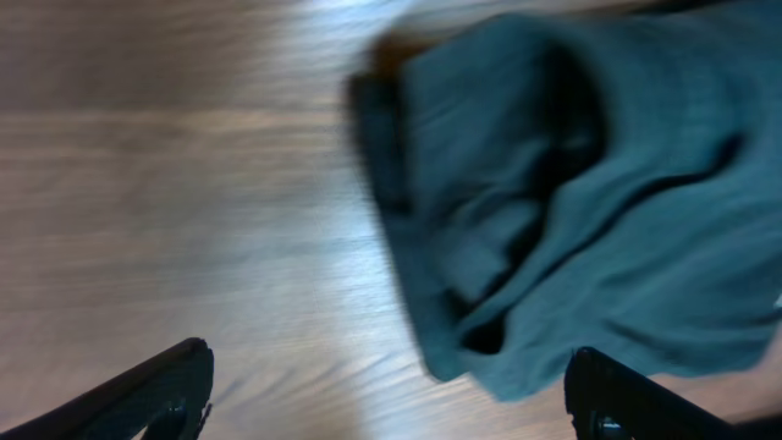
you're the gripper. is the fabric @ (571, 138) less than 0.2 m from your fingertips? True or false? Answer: true
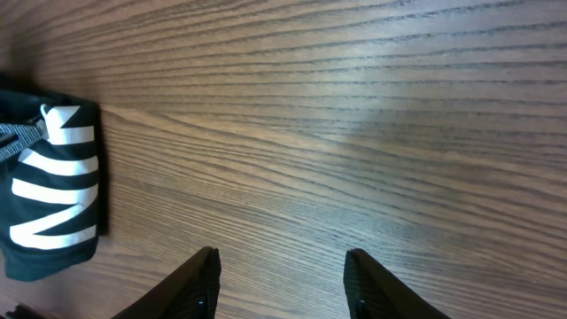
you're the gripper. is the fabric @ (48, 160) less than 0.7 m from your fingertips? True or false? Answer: true
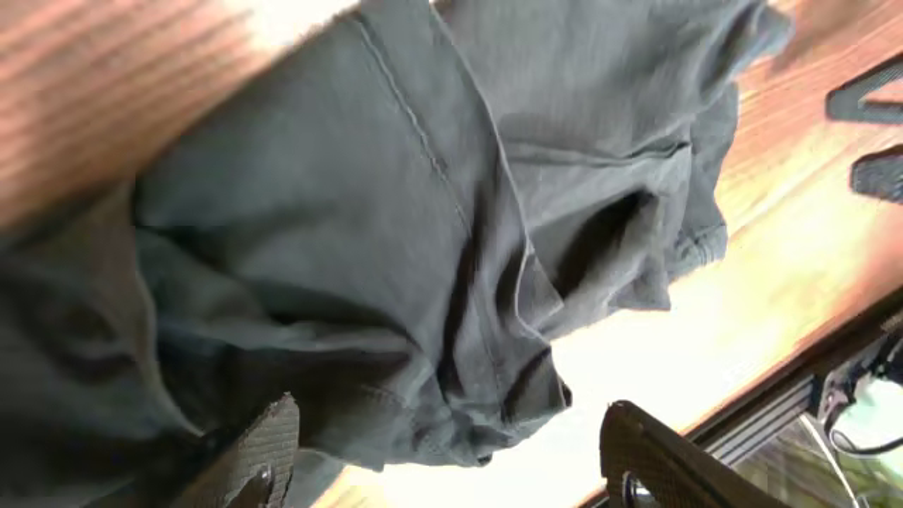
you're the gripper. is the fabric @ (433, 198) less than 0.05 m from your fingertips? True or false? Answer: false
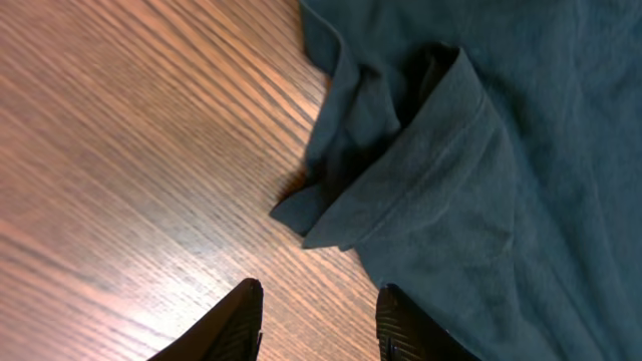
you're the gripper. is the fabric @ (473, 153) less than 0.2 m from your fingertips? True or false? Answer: true
